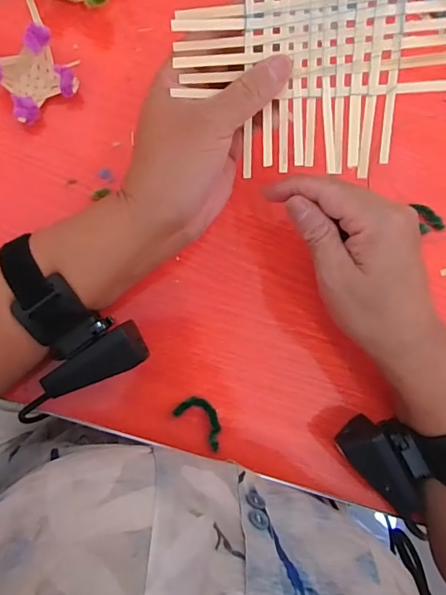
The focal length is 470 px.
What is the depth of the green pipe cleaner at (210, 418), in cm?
34.7
